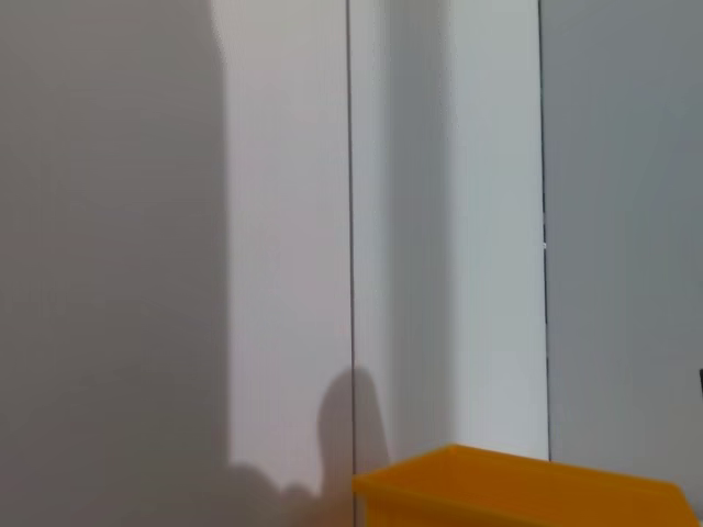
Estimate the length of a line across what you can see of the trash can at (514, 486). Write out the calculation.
Actual size ~ 22.1 cm
Edges: (352, 486), (676, 486)
Size in pixels = 676 - 352 = 324 px
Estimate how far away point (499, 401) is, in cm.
77.4
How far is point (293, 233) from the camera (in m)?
0.507
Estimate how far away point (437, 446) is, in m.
0.663
